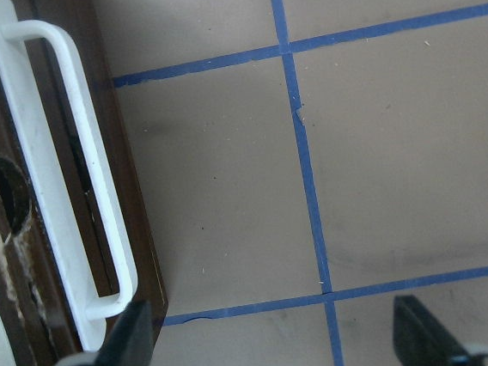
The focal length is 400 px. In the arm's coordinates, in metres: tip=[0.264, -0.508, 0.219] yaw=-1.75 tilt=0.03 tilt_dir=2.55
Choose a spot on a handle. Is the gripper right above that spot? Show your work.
Handle: at (8, 33)
Where the gripper would land: (257, 191)
Gap right in the image ≈ -0.126 m
Gap up in the image ≈ 0.117 m
Image right, in the arm's axes = (cos(yaw), sin(yaw)) = (cos(-1.75), sin(-1.75)) = (-0.178, -0.984)
Image up, in the arm's axes = (-sin(yaw), cos(yaw)) = (0.984, -0.178)
Move = gap right × image right + gap up × image up = -0.126 × (-0.178, -0.984) + 0.117 × (0.984, -0.178) = (0.138, 0.103) m
Target = tip + move = (0.264, -0.508) + (0.138, 0.103) = (0.402, -0.405) m
Length of the move = √(0.138² + 0.103²) = 0.172 m
Lined up (within 0.02 m)? 0.172 ≥ 0.02, so no
